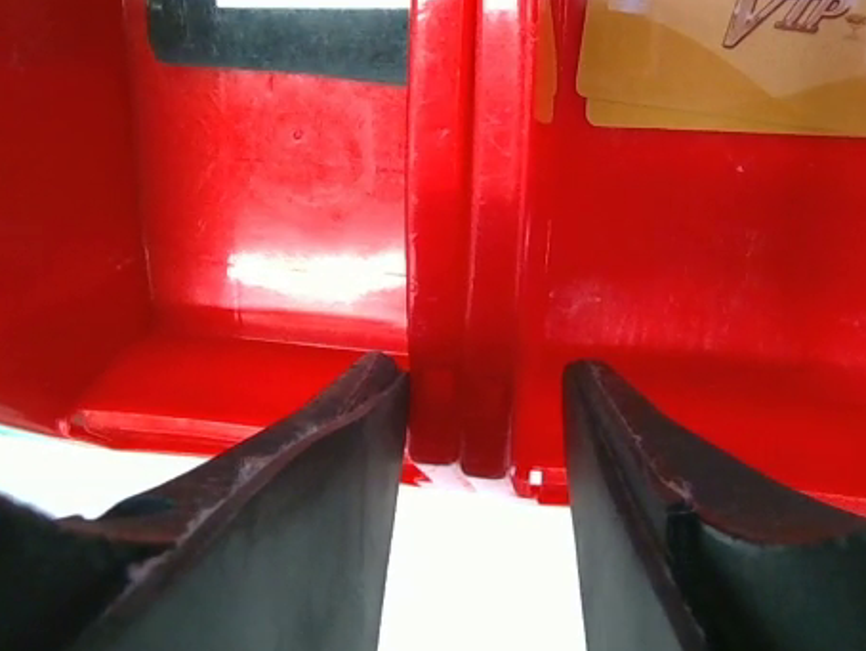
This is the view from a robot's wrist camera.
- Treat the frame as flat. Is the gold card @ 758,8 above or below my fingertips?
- The gold card @ 758,8 appears above the fingertips in the frame.
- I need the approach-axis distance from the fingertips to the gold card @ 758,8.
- Close to 0.092 m.
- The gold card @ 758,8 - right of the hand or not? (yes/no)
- yes
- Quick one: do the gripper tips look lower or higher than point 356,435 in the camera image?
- The gripper tips are higher in the camera image.
